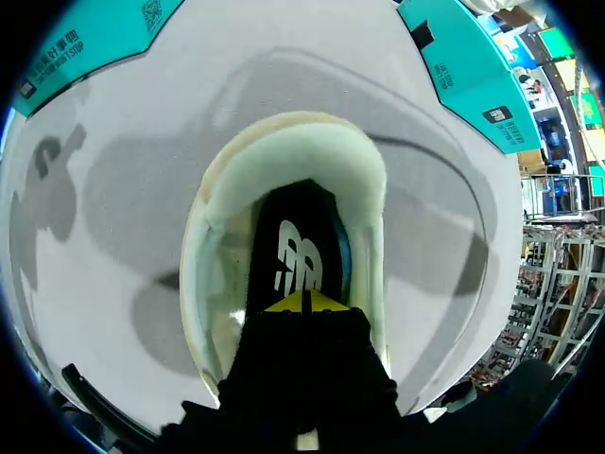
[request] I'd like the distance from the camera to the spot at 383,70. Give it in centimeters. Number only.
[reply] 19.0
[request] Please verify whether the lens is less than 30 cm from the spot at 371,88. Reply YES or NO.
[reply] YES.
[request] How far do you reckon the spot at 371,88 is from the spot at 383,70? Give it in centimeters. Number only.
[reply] 5.0
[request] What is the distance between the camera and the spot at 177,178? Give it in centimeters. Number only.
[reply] 12.8
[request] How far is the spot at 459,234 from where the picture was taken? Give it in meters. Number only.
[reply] 0.223
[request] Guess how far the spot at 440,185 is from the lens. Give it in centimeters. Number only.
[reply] 20.9
